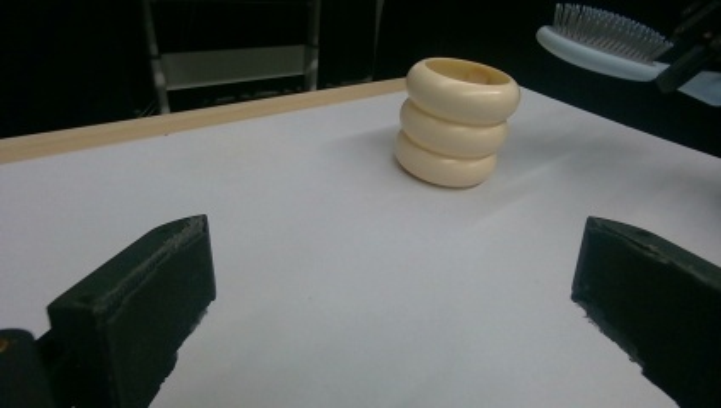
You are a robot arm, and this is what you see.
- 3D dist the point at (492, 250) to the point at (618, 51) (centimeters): 22.3
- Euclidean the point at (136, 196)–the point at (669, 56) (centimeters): 50.3
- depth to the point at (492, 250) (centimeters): 29.0
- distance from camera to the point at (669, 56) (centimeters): 35.9
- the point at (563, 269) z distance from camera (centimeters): 28.4
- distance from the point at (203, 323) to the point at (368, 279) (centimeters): 10.4
